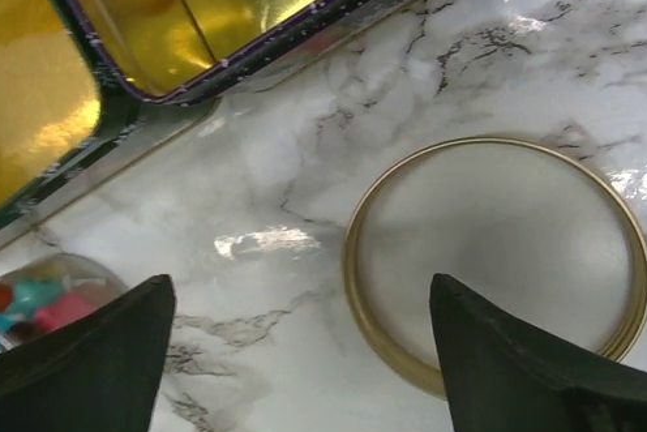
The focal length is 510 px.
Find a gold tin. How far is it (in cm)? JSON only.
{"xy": [412, 368], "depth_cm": 17.5}
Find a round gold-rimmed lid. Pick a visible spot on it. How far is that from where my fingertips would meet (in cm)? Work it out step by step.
Where the fingertips would meet: at (300, 289), depth: about 14.9 cm
Round gold-rimmed lid: at (574, 219), depth: about 14.5 cm
Forward = object depth - fingertip depth = 14.5 - 14.9 = -0.4 cm
Right of the fingertips: about 7.8 cm
Down from the fingertips: about -2.0 cm
Total distance = sqrt(forward^2 + right^2 + down^2) = sqrt((-0.4)^2 + 7.8^2 + (-2.0)^2) = 8.1 cm
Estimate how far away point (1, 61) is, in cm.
19.3
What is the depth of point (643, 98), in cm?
13.0
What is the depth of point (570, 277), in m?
0.150
